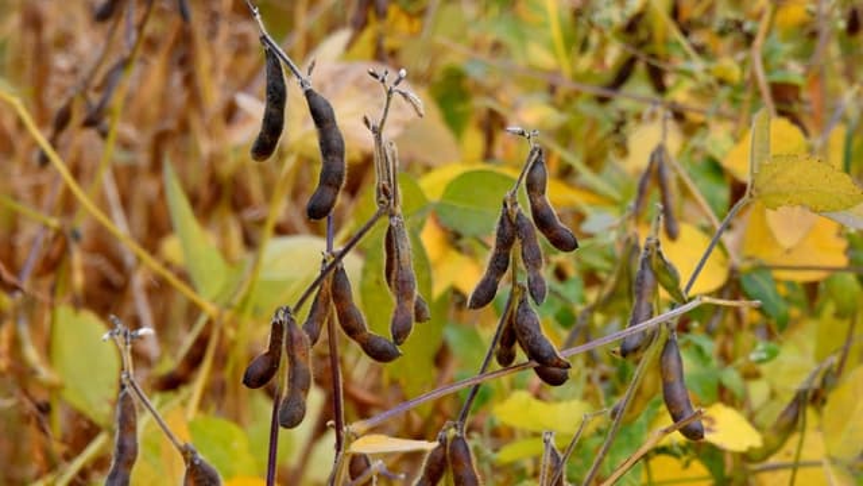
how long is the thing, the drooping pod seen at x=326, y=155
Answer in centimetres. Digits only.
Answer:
4.3
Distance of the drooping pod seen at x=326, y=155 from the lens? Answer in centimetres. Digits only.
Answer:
72.5
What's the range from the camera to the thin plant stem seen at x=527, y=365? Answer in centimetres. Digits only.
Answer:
74.0
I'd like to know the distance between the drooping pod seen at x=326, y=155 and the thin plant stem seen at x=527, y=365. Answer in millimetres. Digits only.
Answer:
108
